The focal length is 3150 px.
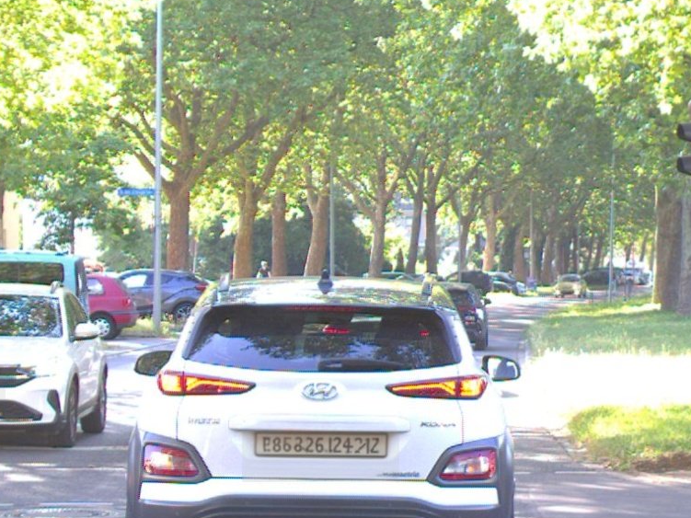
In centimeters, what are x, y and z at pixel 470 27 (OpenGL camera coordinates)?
(265, 486, -6666)

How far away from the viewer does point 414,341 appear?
549 inches

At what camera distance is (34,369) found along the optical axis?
2822 cm

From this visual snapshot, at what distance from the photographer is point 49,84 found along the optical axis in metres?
51.0

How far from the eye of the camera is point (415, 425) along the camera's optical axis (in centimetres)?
1372

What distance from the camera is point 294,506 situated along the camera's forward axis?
13.7 metres

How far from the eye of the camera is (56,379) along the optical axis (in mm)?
28284

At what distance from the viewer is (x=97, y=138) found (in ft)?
200

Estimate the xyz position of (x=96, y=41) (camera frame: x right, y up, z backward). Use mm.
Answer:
(-4078, 3520, -51644)

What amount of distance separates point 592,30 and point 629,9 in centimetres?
106

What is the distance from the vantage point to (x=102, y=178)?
71515mm

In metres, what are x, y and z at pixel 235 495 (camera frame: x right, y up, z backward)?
(-0.48, -1.02, -13.69)

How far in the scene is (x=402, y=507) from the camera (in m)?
13.7
